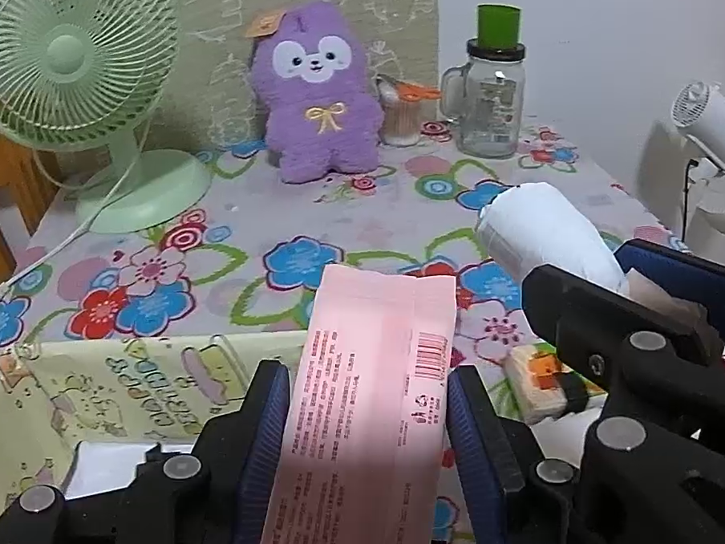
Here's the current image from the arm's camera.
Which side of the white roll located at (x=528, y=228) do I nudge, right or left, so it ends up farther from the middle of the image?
left

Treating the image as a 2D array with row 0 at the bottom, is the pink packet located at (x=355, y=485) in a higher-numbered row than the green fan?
no

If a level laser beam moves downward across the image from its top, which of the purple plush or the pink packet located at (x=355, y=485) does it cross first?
the purple plush

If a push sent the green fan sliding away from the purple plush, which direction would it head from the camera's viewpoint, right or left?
left

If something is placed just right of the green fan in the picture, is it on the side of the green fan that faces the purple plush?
yes

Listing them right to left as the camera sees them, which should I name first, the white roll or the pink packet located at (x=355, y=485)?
the white roll

